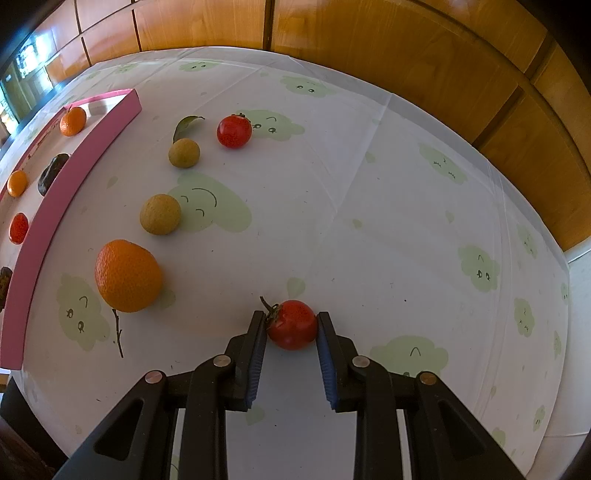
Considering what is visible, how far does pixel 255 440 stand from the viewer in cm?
9.7

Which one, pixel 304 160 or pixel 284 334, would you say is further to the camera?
pixel 304 160

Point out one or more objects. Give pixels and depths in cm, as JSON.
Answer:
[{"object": "green leaf", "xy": [187, 124], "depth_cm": 16.4}, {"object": "red fruit", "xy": [233, 131], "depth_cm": 15.2}, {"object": "large orange", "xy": [127, 275], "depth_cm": 9.1}, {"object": "small red tomato", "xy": [293, 325], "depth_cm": 10.9}, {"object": "tan round fruit", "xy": [160, 214], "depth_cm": 12.1}, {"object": "cloud-print tablecloth", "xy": [369, 222], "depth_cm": 15.5}]

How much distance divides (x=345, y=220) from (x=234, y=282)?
85 millimetres

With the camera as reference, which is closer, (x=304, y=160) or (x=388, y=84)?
(x=304, y=160)

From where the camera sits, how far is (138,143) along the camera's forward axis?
0.159 meters

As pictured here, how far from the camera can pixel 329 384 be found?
0.076 meters

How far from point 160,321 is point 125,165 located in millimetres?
143

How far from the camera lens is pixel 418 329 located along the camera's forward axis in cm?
13.2

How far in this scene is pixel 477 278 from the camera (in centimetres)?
15.3

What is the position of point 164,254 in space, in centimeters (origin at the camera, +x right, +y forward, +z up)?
(-8.1, 13.0, 0.2)

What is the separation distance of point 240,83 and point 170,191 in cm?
16.9

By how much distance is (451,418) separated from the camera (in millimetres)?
45

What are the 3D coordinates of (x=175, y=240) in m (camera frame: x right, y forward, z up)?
(-0.075, 0.134, 0.011)

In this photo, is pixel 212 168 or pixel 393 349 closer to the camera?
pixel 393 349

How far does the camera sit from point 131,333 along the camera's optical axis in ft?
0.357

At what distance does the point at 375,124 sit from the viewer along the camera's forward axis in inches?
7.88

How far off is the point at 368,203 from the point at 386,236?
0.095ft
